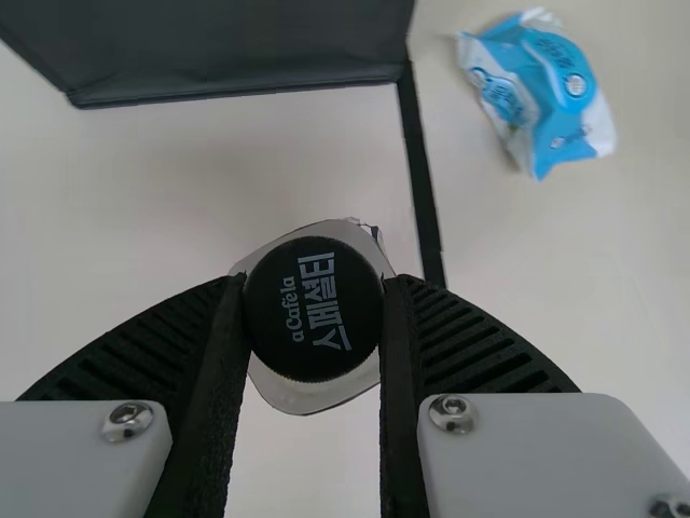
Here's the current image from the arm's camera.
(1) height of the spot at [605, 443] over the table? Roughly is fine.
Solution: 0.27 meters
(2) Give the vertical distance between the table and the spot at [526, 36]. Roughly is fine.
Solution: 0.06 meters
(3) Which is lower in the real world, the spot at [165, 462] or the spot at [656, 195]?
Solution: The spot at [656, 195]
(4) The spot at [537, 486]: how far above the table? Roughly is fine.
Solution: 0.28 meters
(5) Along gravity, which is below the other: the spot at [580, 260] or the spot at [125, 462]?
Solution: The spot at [580, 260]
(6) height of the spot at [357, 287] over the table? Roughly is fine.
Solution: 0.23 meters
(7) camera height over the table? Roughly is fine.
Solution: 0.34 meters
